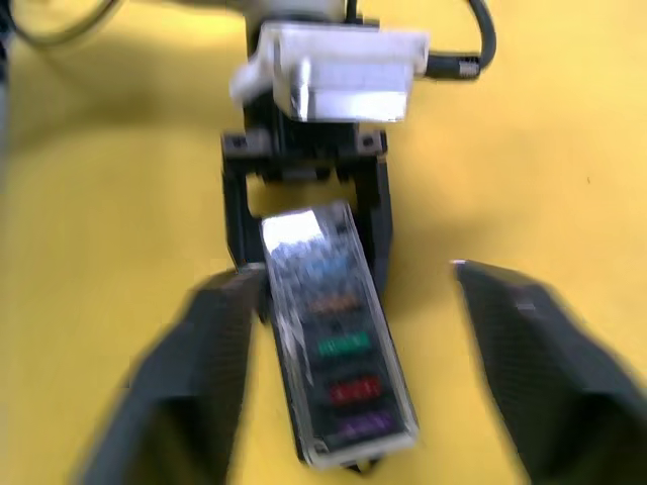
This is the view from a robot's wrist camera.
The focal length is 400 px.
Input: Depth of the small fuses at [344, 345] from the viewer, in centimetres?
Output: Roughly 14.2 centimetres
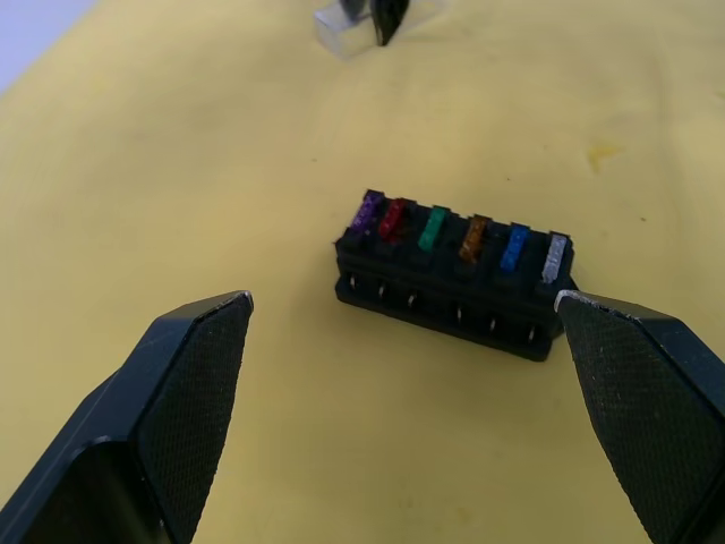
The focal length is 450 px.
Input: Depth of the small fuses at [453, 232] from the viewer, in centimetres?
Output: Roughly 18.1 centimetres
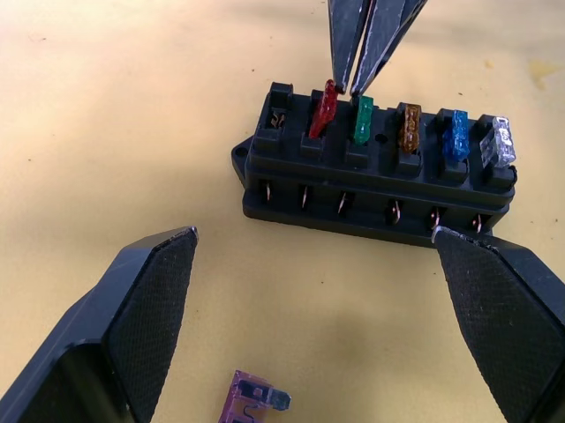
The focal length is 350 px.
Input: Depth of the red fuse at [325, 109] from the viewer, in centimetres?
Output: Roughly 12.1 centimetres
